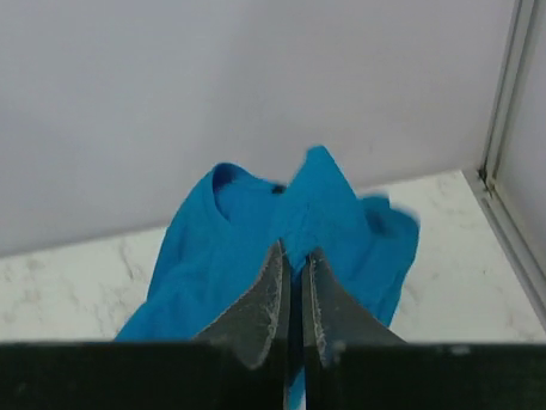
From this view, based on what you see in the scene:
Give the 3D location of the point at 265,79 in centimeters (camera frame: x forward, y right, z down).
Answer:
(65.7, -1.0, -17.7)

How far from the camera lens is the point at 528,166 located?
69.8 centimetres

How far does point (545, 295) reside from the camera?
2.130 feet

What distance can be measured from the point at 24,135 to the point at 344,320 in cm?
71.9

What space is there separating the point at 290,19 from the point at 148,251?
1.514 ft

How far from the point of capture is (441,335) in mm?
635

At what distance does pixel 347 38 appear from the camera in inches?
24.41

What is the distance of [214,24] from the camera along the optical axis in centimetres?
59.0

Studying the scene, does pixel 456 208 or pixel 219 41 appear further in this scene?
pixel 456 208

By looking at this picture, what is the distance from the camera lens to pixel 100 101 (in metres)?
0.659

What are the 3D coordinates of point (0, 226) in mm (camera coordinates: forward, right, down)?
(826, -465, 36)

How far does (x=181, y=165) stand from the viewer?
763 millimetres

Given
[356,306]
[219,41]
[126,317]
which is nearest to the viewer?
[356,306]

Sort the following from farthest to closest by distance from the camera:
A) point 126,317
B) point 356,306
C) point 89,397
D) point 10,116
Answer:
point 126,317 > point 10,116 > point 356,306 > point 89,397

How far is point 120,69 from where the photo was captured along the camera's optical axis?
0.626 meters

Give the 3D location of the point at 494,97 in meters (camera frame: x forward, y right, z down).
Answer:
(0.716, 0.353, -0.171)

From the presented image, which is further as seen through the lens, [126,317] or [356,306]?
[126,317]

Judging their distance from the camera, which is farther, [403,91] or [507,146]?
[507,146]

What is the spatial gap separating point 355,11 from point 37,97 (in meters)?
0.441

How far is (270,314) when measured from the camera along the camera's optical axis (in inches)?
3.55

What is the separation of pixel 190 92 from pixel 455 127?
1.416 ft

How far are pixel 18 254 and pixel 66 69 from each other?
0.419m
